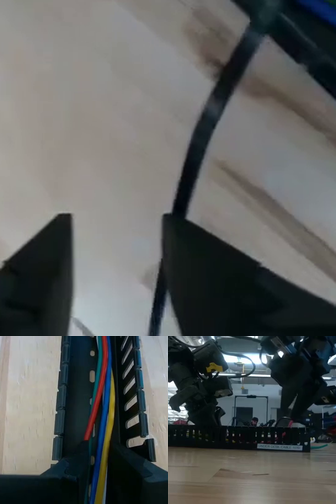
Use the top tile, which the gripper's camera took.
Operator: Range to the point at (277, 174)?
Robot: Its depth is about 15.9 cm.
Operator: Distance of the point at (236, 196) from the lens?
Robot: Roughly 16.5 cm.
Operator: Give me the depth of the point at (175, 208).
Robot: Roughly 17.3 cm from the viewpoint.
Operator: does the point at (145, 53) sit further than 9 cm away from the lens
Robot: yes
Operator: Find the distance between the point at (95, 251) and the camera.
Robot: Estimated at 18.9 cm.
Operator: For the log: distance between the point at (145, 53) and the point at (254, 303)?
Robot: The distance is about 11.9 cm.
